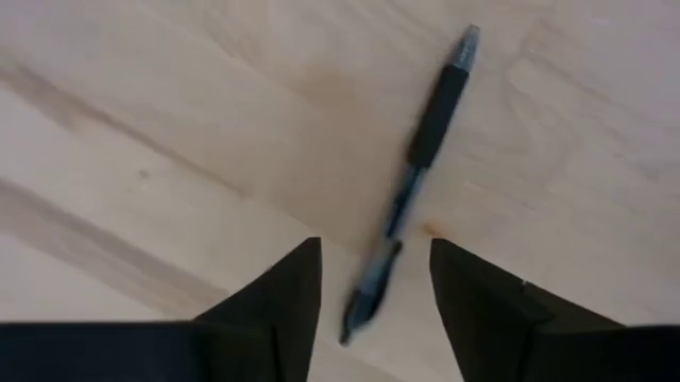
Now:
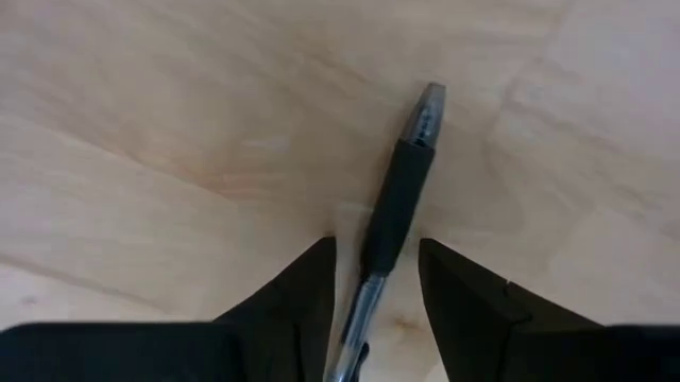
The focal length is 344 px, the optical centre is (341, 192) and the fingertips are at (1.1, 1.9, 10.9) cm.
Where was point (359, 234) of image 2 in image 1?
[406, 139]
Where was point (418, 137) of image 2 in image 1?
[459, 64]
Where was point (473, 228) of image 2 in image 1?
[491, 147]
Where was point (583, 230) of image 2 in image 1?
[576, 161]
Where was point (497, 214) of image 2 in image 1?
[510, 138]
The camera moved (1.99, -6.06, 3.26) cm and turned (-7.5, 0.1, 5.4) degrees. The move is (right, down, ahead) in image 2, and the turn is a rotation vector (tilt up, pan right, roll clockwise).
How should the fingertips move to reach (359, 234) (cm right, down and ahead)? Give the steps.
Same point in image 1: (406, 139)
Lens distortion: small
Without the rotation = (406, 139) rotated by (7.5, -0.1, -5.4) degrees = (400, 86)
Disparity in y = 86 - 234 = -148 px
Pixels from centre = 86 - 192 = -106 px
Depth = (focal length × move down - pixels from centre × move ahead) / disparity = (344 × (-6.06) - (-106) × 3.26) / (-148) = (-2084.64 - (-345.56)) / (-148) = -1739.08 / (-148) = 11.8 cm
Right of the camera = (x - centre x) × depth / focal length = (359 - 341) × 11.8 / 344 = 0.6 cm
Down from the camera = (y - centre y) × depth / focal length = (234 - 192) × 11.8 / 344 = 1.4 cm
Offset = (right, down, depth) - fingertips = (0.6, 1.4, 11.8) - (1.1, 1.9, 10.9) = (-0.5, -0.5, 0.9) cm
Is that point where the fingertips would close? maybe
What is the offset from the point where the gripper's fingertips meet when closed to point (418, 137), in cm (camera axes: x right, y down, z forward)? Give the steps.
Same point in image 1: (459, 64)
Lens distortion: small
Without the rotation = (459, 64) rotated by (7.5, -0.1, -5.4) degrees = (450, -2)
Disparity in y = -2 - 137 = -139 px
Pixels from centre = -2 - 192 = -194 px
Depth = (focal length × move down - pixels from centre × move ahead) / disparity = (344 × (-6.06) - (-194) × 3.26) / (-139) = (-2084.64 - (-632.44)) / (-139) = -1452.2 / (-139) = 10.4 cm
Right of the camera = (x - centre x) × depth / focal length = (418 - 341) × 10.4 / 344 = 2.3 cm
Down from the camera = (y - centre y) × depth / focal length = (137 - 192) × 10.4 / 344 = -1.7 cm
Offset = (right, down, depth) - fingertips = (2.3, -1.7, 10.4) - (1.1, 1.9, 10.9) = (1.2, -3.6, -0.5) cm
Is that point where the fingertips would close? no
